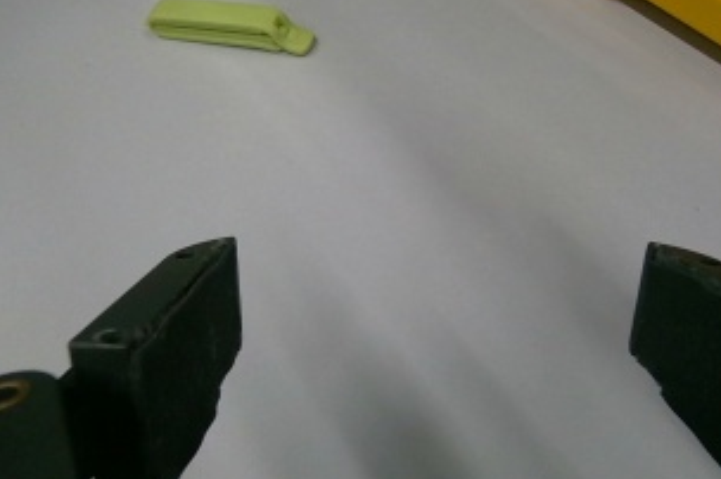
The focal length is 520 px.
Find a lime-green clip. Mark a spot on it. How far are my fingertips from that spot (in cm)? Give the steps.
Where the fingertips would meet: at (426, 257), depth ≈ 11.2 cm
Lime-green clip: at (240, 24), depth ≈ 19.4 cm
Ahead = object depth - fingertip depth = 19.4 - 11.2 = 8.2 cm
Right of the fingertips ≈ -6.4 cm
Down from the fingertips ≈ -8.3 cm
Total distance = sqrt(ahead^2 + right^2 + down^2) = sqrt(8.2^2 + (-6.4)^2 + (-8.3)^2) = 13.3 cm
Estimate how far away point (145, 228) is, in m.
0.163
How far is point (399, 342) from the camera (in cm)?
14.2
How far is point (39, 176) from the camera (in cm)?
17.5
